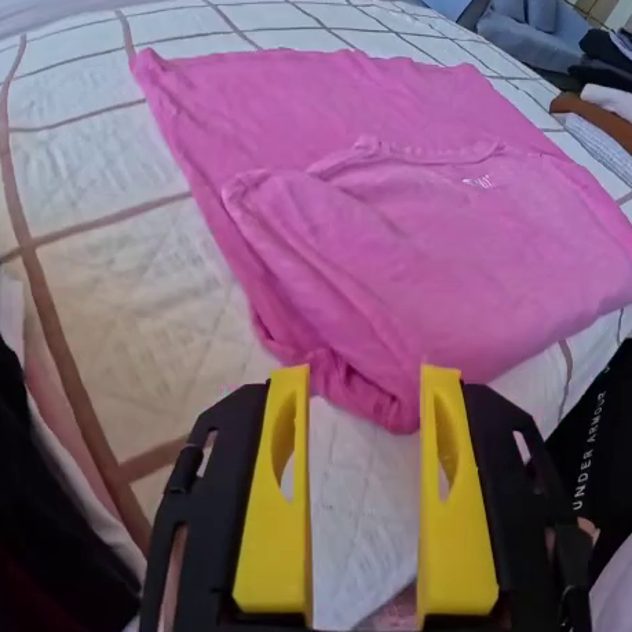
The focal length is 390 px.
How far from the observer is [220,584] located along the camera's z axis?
2.27 inches

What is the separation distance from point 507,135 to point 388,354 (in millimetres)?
487

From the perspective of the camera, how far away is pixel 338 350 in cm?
24.9

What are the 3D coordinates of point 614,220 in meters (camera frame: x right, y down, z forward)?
(0.436, -0.159, 0.464)

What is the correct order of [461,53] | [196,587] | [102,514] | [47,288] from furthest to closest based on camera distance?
[461,53] > [47,288] > [102,514] > [196,587]

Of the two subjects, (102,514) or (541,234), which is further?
(541,234)

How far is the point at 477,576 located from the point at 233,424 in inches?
2.64

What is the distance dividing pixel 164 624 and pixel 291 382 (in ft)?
0.234

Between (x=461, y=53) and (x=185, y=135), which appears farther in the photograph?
(x=461, y=53)

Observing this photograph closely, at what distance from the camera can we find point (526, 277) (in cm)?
35.5

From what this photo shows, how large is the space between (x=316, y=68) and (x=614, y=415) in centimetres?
64.2

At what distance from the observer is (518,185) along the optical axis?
45.0 cm

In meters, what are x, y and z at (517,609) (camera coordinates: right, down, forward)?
(0.034, 0.049, 0.048)

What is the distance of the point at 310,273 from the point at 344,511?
0.161m

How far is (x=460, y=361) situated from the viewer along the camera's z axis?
0.927 feet

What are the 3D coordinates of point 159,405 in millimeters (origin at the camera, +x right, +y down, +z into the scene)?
(-95, 51, 217)

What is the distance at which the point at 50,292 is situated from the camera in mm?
244

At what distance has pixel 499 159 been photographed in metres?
0.479

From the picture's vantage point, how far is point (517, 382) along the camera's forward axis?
291 millimetres

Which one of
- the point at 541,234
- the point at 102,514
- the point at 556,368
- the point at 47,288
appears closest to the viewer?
the point at 102,514

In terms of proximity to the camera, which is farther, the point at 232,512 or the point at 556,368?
the point at 556,368

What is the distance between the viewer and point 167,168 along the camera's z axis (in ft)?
1.097

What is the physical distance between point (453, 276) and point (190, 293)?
217mm
